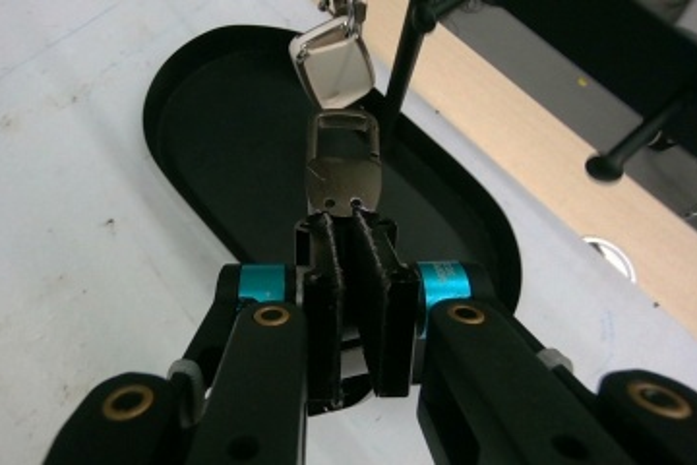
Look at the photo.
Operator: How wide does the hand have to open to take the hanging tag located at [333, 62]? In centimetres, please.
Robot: Around 3.9 centimetres, I'd say.
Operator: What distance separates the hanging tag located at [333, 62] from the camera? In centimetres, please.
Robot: Maybe 22.9 centimetres.
